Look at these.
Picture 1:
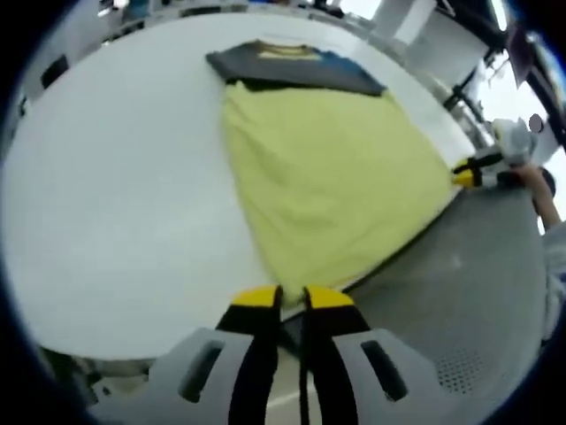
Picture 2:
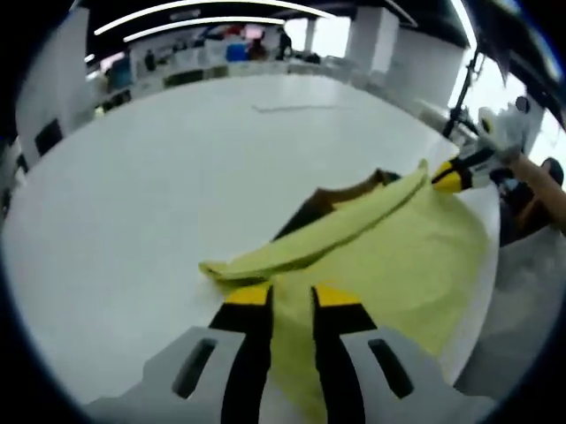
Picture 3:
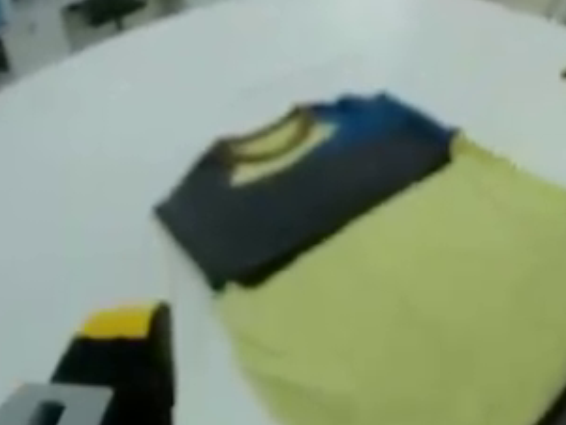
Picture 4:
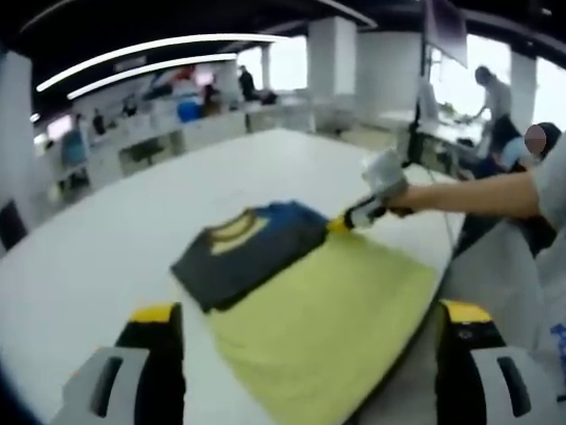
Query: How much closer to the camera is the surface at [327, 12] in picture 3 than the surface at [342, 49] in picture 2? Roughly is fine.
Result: 250 cm
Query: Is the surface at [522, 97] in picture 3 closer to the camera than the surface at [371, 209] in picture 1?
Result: no
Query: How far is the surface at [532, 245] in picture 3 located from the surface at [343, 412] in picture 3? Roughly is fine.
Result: 23 cm
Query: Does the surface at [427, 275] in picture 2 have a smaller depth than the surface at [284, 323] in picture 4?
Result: yes
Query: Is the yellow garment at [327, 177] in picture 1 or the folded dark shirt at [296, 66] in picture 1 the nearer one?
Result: the yellow garment
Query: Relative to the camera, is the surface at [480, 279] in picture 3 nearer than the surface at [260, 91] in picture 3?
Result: yes
